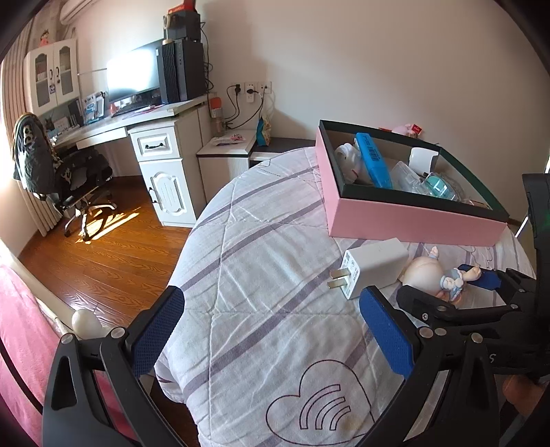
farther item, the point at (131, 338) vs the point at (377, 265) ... the point at (377, 265)
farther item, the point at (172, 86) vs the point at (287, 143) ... the point at (287, 143)
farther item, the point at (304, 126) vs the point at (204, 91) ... the point at (304, 126)
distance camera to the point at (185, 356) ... 5 inches
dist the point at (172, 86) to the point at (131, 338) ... 48 inches
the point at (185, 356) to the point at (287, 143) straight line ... 51 inches
